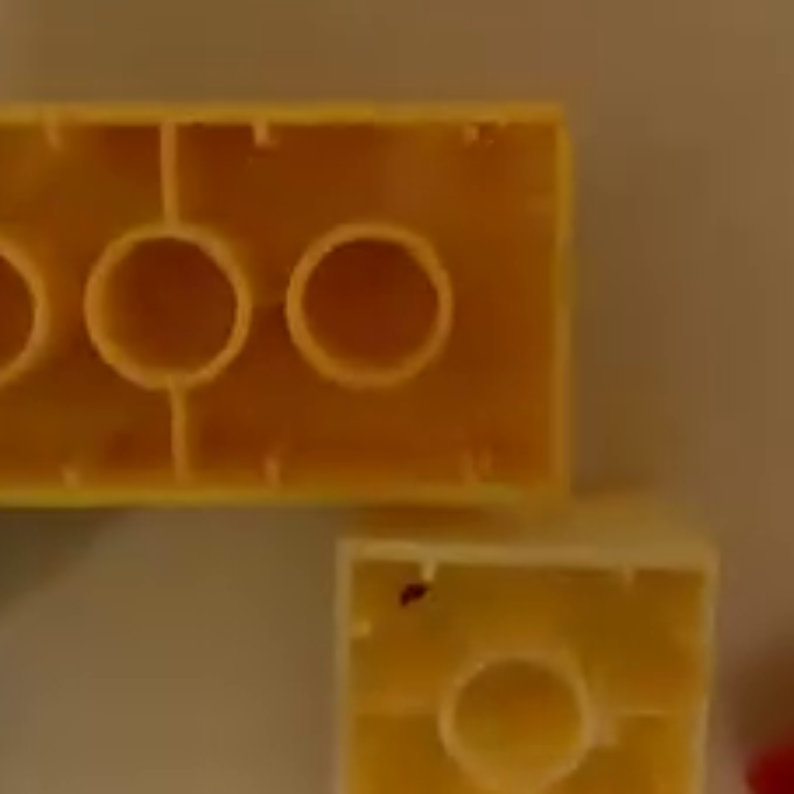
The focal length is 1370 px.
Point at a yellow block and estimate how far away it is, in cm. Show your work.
Position in the image: (54, 306)
Edge pixels: (159, 110), (159, 501)
Size in pixels = 501 − 110 = 391 px
Actual size ≈ 3.2 cm
Distance = focal length × actual size / size in pixels = 1370 × 3.2 / 391 = 11.2 cm
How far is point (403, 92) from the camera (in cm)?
13.2
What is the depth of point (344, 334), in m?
0.116
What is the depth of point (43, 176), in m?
0.114
